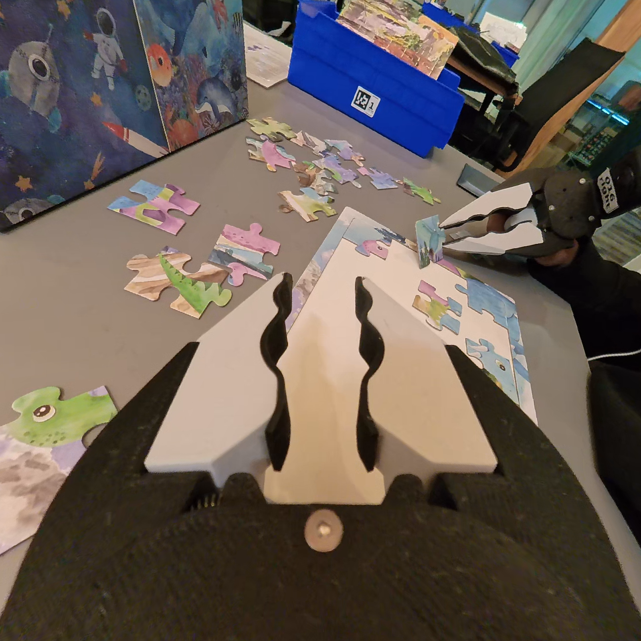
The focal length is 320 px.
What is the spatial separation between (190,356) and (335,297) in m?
0.170

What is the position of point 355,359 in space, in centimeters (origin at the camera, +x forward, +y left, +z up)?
(22.2, -2.4, -2.7)

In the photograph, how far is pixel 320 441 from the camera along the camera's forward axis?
0.584 ft

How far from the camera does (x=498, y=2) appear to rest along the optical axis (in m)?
4.764

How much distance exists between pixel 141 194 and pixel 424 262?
0.255 metres

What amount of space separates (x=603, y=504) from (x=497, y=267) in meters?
0.259

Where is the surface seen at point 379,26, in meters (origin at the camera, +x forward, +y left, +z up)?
(0.585, -0.111, 0.554)

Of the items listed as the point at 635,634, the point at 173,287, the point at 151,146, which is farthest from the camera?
the point at 151,146

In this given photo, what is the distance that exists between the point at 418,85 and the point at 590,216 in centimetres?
31.7

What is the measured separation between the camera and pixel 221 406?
76 millimetres

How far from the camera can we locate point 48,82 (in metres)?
0.182

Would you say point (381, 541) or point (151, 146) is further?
point (151, 146)

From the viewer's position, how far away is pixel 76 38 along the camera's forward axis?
0.188m

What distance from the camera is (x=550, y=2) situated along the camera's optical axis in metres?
4.526

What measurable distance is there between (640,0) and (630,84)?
3.456 metres

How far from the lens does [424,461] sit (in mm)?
64

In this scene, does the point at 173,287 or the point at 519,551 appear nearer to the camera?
the point at 519,551

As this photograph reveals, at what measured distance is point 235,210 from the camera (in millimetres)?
274

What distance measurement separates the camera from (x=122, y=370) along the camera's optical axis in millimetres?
164

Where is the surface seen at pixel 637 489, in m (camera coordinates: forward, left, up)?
(0.222, -0.221, -0.117)

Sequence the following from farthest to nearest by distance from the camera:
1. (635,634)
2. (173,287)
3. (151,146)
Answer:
(151,146) > (173,287) > (635,634)

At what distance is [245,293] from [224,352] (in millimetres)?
137

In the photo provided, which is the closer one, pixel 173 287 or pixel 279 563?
pixel 279 563
